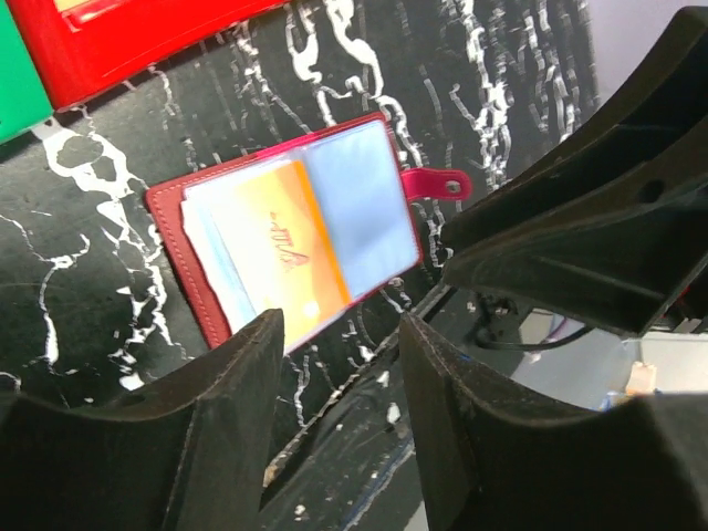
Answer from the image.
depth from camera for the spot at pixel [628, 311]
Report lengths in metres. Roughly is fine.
about 0.17 m
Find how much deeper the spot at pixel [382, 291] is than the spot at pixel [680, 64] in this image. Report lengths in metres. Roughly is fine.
about 0.15 m
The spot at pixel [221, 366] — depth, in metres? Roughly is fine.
about 0.09 m
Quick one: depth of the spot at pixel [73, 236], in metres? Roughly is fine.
about 0.17 m
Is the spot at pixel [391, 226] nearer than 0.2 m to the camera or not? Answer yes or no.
no
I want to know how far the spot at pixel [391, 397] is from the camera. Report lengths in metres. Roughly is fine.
about 0.31 m
